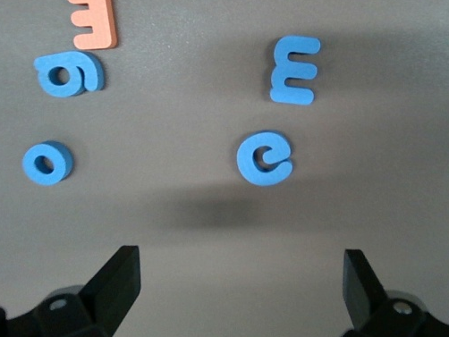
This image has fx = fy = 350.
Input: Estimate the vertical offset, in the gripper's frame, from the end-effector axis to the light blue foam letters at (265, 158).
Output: 1.8 inches up
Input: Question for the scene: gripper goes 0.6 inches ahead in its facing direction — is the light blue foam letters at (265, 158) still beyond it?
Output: yes
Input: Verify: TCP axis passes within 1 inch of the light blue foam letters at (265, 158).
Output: no
